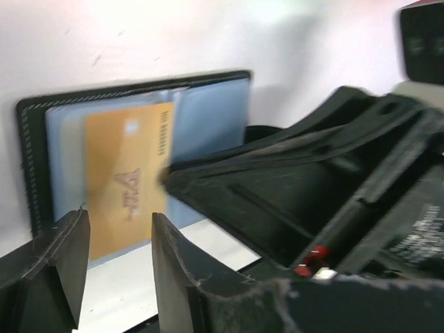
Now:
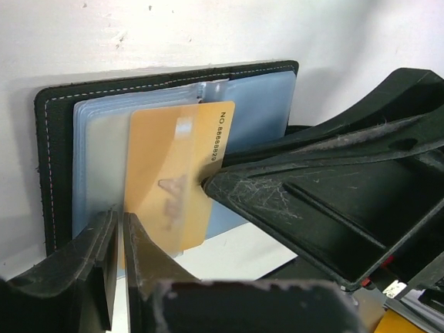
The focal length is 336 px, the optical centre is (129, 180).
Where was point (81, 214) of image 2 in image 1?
[59, 206]
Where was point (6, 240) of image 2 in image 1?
out of view
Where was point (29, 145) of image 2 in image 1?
[19, 145]
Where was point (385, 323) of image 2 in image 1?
hidden
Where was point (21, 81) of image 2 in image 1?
[13, 92]
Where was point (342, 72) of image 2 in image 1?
[291, 87]
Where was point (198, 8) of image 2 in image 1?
[161, 33]
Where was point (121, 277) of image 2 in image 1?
[98, 264]
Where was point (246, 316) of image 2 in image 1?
on the gripper
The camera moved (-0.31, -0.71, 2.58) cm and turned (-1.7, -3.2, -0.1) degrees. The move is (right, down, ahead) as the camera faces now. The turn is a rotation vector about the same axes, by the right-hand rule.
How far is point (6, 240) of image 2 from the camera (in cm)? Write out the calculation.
Same point in image 1: out of view, so can't triangulate
Estimated depth ≈ 13.7 cm
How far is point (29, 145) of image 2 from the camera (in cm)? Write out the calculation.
Same point in image 1: (19, 145)
Lens distortion: small
Without the rotation = (19, 145) rotated by (1.7, 3.2, 0.1) degrees = (39, 135)
Disparity in x = 39 − 29 = 10 px
Pixels from centre = 39 − 129 = -90 px
Depth = (focal length × move right − pixels from centre × move ahead) / disparity = (336 × (-0.31) − (-90) × 2.58) / 10 = (-104.16 − (-232.2)) / 10 = 128.04 / 10 = 12.8 cm
